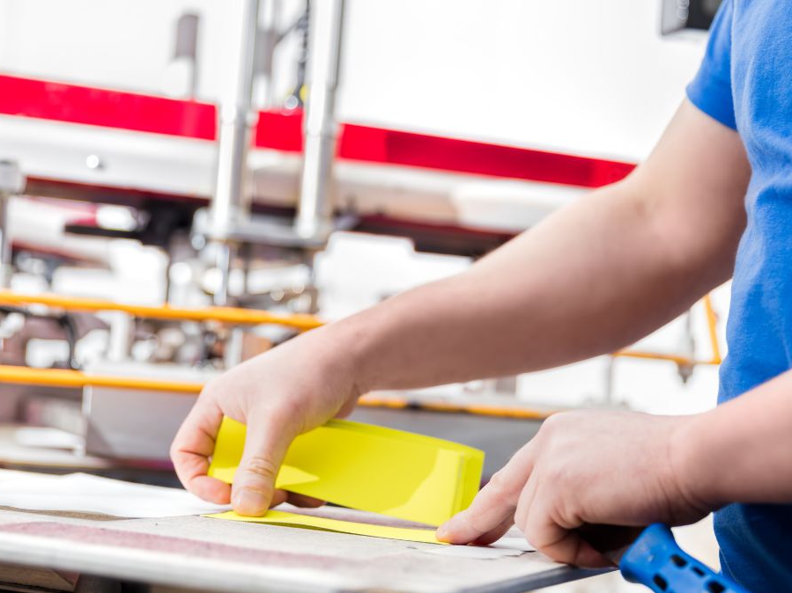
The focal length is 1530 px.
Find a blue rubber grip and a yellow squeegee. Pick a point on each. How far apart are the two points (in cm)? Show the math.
Blue rubber grip: at (696, 592), depth ≈ 78.4 cm
Yellow squeegee: at (363, 475), depth ≈ 107.0 cm
Gap across the image ≈ 15.6 cm
Depth gap = 107.0 - 78.4 = 28.6 cm
Distance = √(gap across the image² + depth gap²) = √(15.6² + 28.6²) = 32.6 cm
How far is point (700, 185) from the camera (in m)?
1.103
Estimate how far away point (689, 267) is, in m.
1.122
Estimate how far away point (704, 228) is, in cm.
110.9
